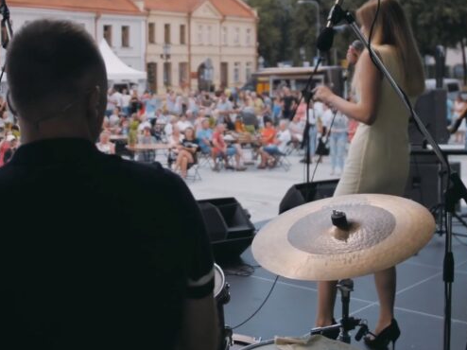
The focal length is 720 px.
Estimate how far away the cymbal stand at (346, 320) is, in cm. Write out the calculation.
Edge pixels: (345, 279), (345, 342)
Physical span ≈ 29.2 cm
Span in pixels = 342 - 279 = 63 px
Depth = focal length · physical span / span in pixels = 720 · 29.2 / 63 = 333.7 cm
